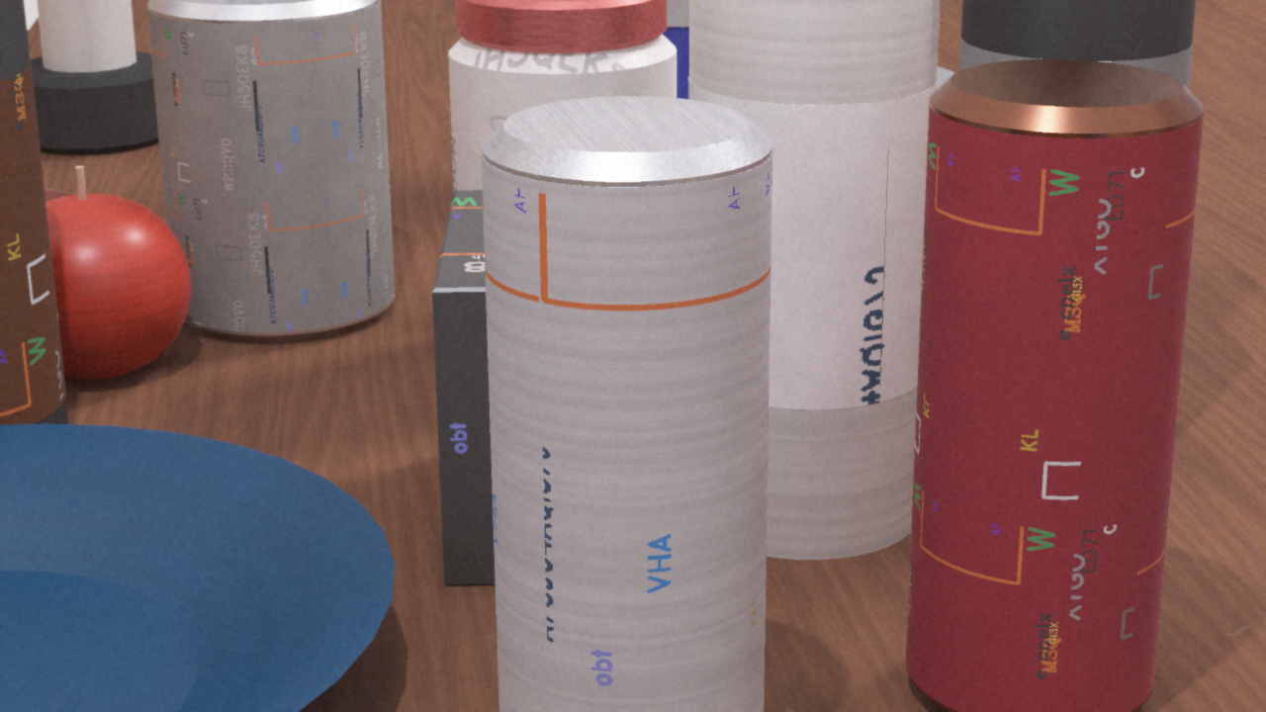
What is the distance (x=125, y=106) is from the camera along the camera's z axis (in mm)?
903

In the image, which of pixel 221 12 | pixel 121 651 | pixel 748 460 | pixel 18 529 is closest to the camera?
pixel 748 460

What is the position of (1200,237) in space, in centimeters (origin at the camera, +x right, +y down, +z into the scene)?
(21.4, -4.5, 77.5)

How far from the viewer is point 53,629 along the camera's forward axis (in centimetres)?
47.0

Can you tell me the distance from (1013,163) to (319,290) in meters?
0.325

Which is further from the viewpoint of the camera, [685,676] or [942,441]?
[942,441]

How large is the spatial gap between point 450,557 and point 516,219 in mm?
154

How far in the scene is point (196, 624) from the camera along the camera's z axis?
47.0 centimetres

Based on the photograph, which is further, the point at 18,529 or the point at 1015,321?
the point at 18,529

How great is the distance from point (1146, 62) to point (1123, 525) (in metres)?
0.157

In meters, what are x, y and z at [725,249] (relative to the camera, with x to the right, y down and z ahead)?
(0.016, -0.019, 0.362)

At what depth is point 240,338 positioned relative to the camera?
26.27 inches

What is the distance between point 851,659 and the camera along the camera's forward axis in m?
0.463

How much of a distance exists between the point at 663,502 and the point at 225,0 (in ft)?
1.079

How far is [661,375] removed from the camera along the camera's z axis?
1.192 ft

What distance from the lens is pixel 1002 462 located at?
407mm

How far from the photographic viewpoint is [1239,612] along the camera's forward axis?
48.3 cm

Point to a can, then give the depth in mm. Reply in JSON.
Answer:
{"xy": [1048, 383], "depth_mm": 398}
